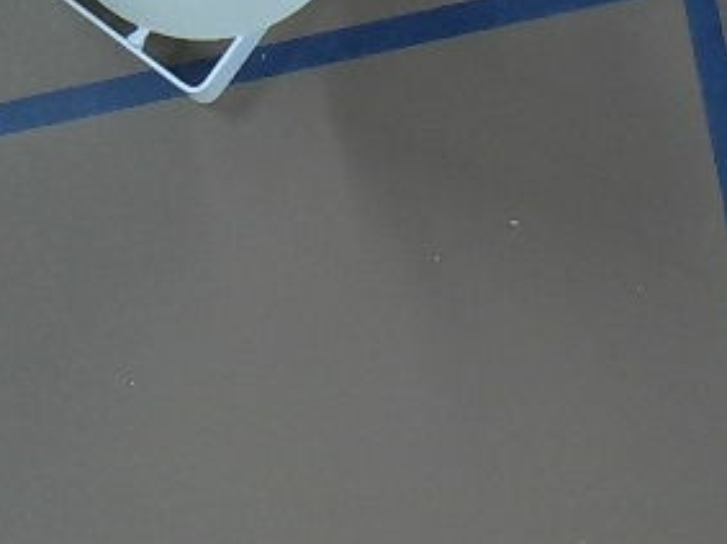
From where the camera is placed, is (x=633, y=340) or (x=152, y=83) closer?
(x=633, y=340)

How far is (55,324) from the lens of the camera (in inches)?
14.91

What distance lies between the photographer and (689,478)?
35.4 cm

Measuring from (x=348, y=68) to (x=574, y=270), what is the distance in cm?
9.3

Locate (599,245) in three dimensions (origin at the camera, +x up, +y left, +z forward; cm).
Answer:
(0.8, -7.2, 36.4)

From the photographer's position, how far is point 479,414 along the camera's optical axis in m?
0.362

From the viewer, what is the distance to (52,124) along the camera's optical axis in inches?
15.16

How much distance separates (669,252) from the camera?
361mm

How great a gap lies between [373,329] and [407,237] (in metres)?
0.030

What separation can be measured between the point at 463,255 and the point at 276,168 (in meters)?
0.064

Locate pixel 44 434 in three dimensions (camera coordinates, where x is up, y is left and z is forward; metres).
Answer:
(-0.051, 0.099, 0.376)

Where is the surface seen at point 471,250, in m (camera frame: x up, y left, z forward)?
(0.007, -0.033, 0.368)

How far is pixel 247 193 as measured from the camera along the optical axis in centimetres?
37.7

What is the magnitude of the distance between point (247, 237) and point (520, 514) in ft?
0.393

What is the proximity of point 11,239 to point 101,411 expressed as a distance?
0.061 meters

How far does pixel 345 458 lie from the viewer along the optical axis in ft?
1.199

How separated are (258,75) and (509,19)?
7.9 centimetres

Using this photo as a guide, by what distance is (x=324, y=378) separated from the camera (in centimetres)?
36.8

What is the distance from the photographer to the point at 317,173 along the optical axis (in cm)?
37.5
